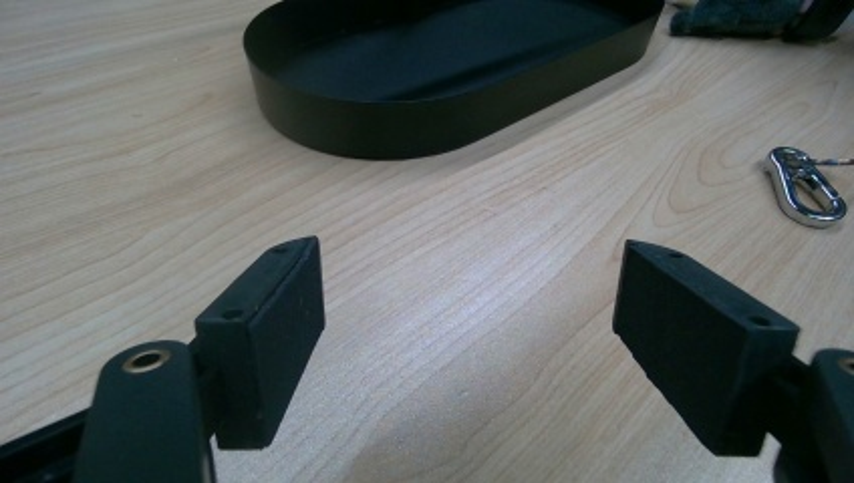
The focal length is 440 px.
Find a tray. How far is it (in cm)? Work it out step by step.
Pixel: (393, 77)
Edge pixels: (254, 79), (599, 79)
Span in the image = 599 − 254 = 345 px
Real span ≈ 19.9 cm
Distance = focal length × real span / span in the image = 440 × 19.9 / 345 = 25.4 cm
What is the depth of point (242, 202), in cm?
19.1
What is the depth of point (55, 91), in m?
0.250
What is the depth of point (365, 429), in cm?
12.7
